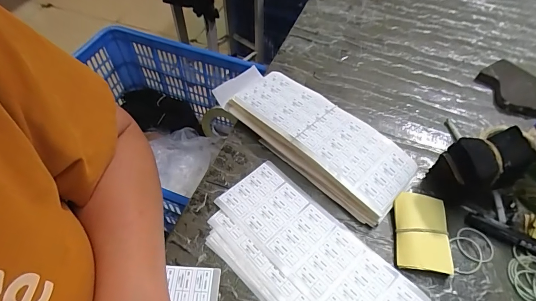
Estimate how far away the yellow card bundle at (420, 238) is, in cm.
40.4
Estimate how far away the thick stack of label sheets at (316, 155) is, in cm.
47.6
